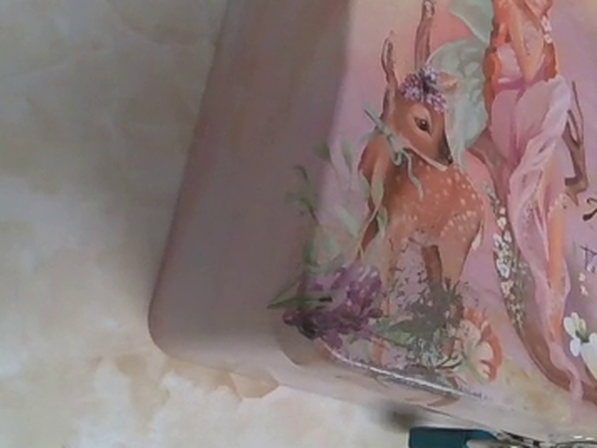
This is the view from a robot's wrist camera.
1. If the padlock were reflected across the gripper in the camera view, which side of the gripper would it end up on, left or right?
left
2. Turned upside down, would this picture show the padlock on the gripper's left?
yes
